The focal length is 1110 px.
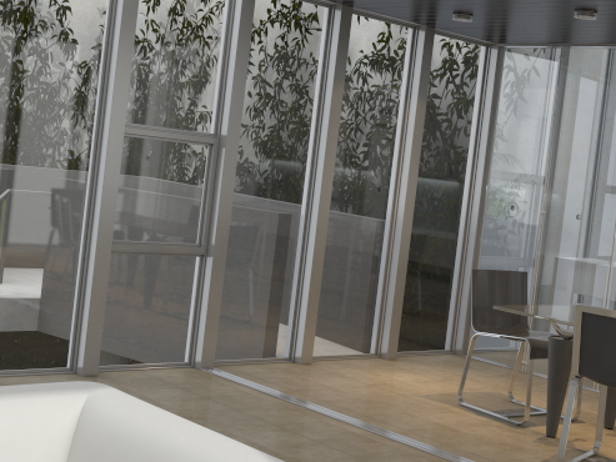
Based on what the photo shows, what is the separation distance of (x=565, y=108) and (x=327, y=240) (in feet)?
7.25

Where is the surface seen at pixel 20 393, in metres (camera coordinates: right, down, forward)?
(-0.88, 0.50, 3.48)

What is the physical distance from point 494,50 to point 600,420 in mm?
3913

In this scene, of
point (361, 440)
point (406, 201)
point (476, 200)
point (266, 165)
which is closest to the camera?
point (361, 440)

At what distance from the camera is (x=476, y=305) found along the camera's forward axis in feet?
24.4

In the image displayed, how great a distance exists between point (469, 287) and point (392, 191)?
122 centimetres

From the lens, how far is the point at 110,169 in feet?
23.2

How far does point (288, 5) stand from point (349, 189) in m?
1.51

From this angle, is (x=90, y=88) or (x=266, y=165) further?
(x=266, y=165)

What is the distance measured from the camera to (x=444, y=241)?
30.8 ft

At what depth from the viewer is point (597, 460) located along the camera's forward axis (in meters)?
6.36

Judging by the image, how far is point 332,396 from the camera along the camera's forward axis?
732cm

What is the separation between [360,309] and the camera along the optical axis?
8.83 meters

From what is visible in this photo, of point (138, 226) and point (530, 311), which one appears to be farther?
point (138, 226)

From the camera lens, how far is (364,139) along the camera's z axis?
8631mm

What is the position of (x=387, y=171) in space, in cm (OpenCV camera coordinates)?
(64, -48, 884)

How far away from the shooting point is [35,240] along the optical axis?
6.93m

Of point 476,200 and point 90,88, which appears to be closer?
point 90,88

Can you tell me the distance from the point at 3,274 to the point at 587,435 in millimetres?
3762

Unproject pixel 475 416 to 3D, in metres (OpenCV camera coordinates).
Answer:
(1.09, 1.20, 7.18)

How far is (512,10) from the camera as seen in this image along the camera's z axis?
24.3 ft

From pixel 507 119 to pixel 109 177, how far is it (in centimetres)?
374

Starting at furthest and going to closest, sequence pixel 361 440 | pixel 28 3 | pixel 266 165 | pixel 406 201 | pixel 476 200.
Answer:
pixel 476 200 → pixel 406 201 → pixel 266 165 → pixel 28 3 → pixel 361 440
